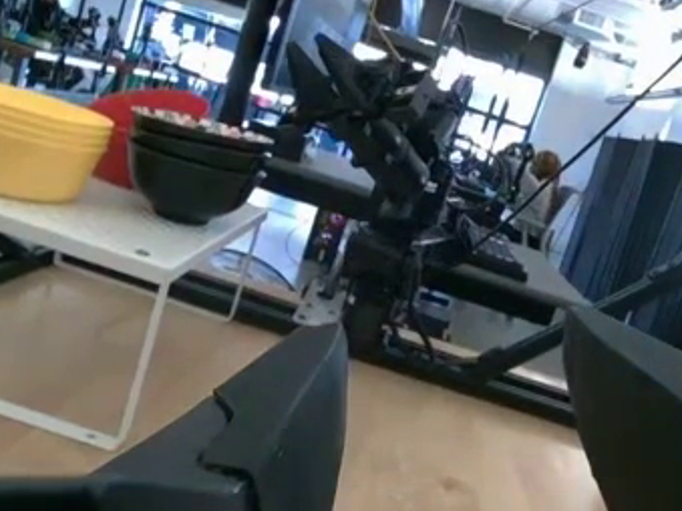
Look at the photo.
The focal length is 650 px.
Q: Must the end effector translate rightward to align with the white perforated rack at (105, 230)?
A: No
Q: Is the target, the yellow bowl at (11, 167), left or right of where the fingers are? Reply in plain English.
A: To reach the yellow bowl at (11, 167), the hand has to go left.
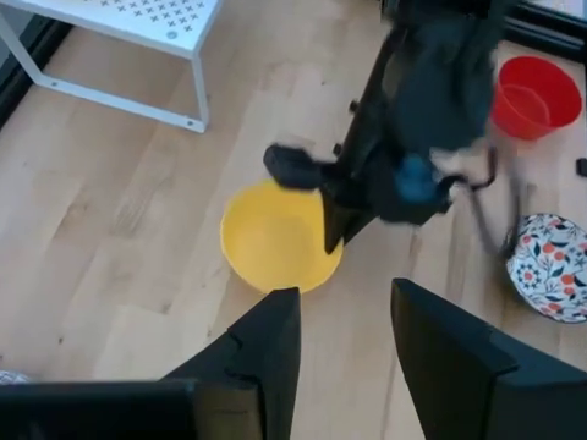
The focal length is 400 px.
Q: Must the end effector translate rightward to align with the yellow bowl at (279, 258)?
A: No
Q: Is the target, the patterned bowl at (555, 267), left or right of where the fingers are? Reply in plain English.
A: To reach the patterned bowl at (555, 267), the hand has to go right.
